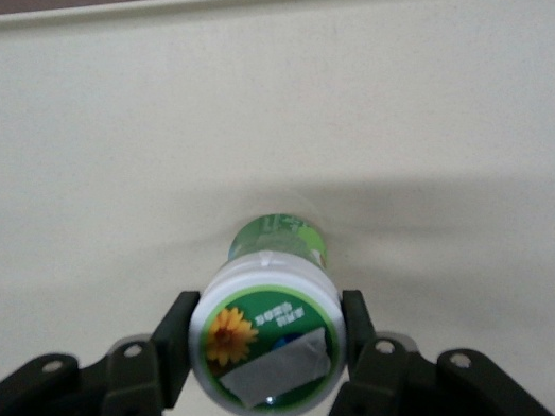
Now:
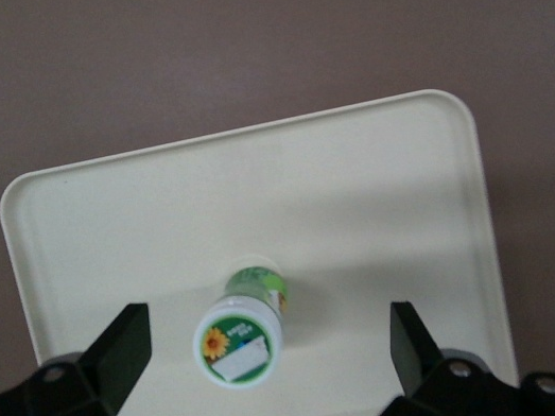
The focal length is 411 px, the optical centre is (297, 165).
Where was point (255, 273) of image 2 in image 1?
[284, 222]
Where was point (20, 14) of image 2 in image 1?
out of view
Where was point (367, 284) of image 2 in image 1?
[443, 252]
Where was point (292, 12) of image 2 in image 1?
out of view
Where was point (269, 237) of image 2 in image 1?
[303, 170]
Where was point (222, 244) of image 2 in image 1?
[229, 176]
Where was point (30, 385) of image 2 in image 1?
on the gripper
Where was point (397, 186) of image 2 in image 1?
[505, 108]
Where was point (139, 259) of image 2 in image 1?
[93, 189]
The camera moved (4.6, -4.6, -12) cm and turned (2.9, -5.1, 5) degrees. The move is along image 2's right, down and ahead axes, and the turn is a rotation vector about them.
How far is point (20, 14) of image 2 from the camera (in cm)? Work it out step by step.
Match in image 1: out of view, so can't triangulate
Estimated depth ≈ 33.1 cm
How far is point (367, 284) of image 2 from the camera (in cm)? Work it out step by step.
Match in image 1: (443, 252)
Lens distortion: small
Without the rotation = (443, 252) rotated by (-2.9, 5.1, -5) degrees = (496, 262)
Parallax in x = 496 − 367 = 129 px
Pixels from centre = 496 − 297 = 199 px
Depth = (focal length × move right − pixels from centre × move ahead) ÷ parallax = (411 × 4.6 − 199 × (-12)) ÷ 129 = (1890.6 − (-2388)) ÷ 129 = 4278.6 ÷ 129 = 33.2 cm
